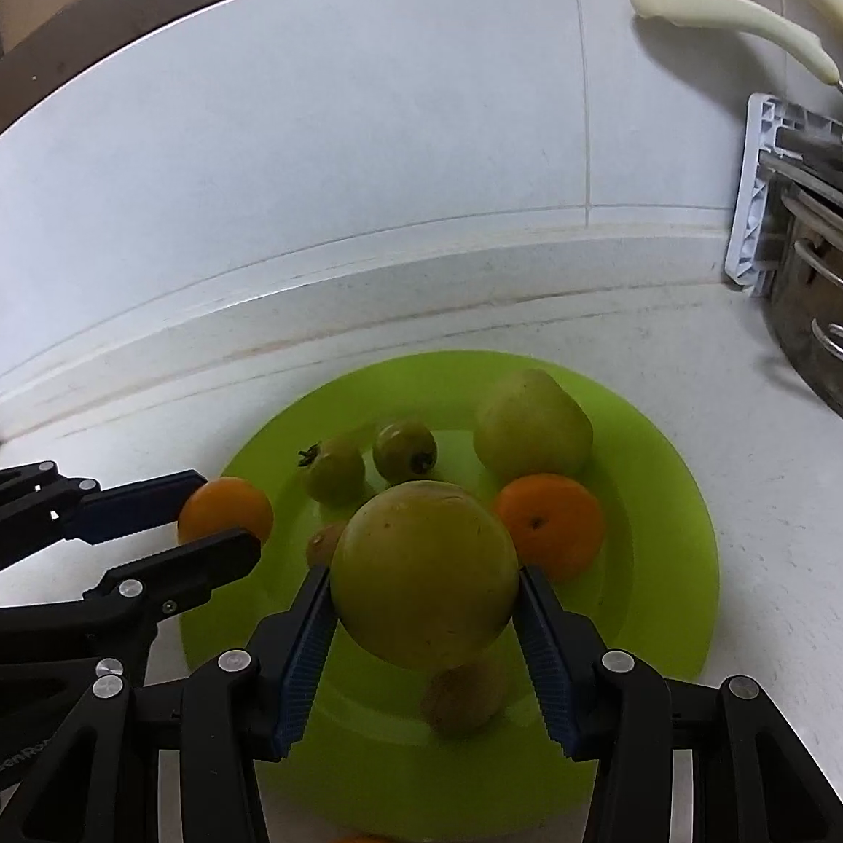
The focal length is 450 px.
(1) Determine the 3D coordinates of the pale green apple in the camera frame, defined as x right, y down, z forward, and express them in millimeters.
Solution: (40, -11, 166)
